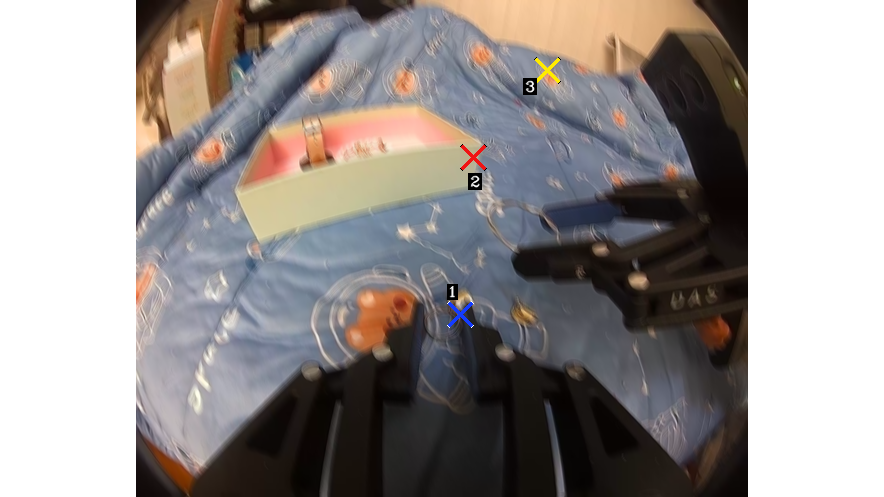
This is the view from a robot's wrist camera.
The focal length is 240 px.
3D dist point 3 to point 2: 0.485 m
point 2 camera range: 0.191 m
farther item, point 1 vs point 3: Point 3
